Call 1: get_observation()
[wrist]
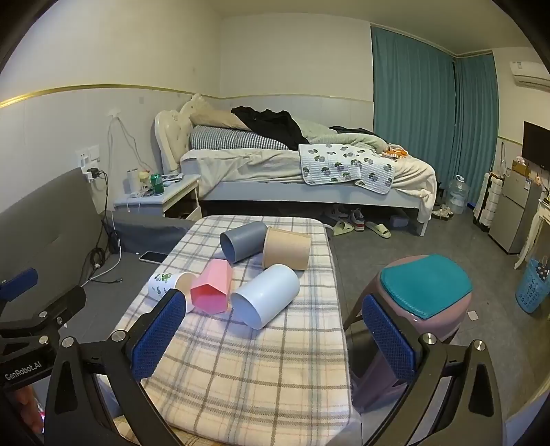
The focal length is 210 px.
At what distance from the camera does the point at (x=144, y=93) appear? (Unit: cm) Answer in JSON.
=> {"value_cm": 106}
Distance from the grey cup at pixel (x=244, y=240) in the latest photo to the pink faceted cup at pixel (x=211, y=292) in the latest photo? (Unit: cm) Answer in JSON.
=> {"value_cm": 16}
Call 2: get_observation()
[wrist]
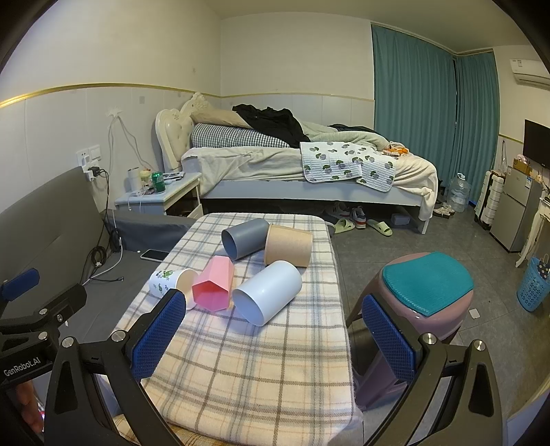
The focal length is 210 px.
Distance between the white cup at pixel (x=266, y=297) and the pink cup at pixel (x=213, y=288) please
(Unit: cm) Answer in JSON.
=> {"value_cm": 9}
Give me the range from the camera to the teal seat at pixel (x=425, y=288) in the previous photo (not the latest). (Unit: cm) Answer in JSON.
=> {"value_cm": 42}
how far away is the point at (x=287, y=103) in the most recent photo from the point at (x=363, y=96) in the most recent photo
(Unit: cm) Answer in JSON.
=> {"value_cm": 103}
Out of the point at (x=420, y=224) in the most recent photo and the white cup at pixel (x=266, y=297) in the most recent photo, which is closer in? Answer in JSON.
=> {"value": "white cup at pixel (x=266, y=297) in the most recent photo"}
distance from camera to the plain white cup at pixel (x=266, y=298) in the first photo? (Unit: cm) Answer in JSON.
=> {"value_cm": 30}
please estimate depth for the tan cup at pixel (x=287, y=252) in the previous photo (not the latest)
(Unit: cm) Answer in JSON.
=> {"value_cm": 40}
